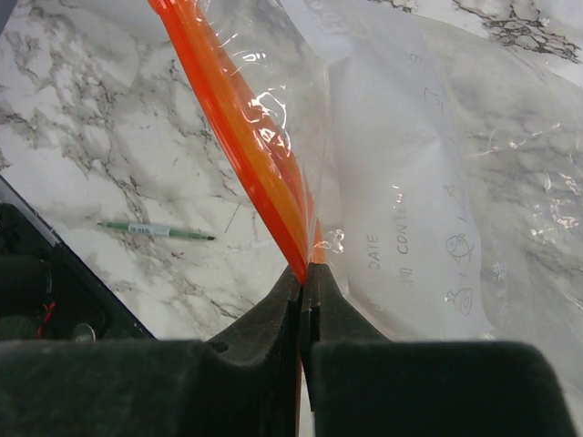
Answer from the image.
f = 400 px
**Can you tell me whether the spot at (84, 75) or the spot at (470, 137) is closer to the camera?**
the spot at (470, 137)

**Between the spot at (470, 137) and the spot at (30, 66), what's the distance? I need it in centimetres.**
approximately 47.9 cm

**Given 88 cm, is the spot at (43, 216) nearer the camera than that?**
yes

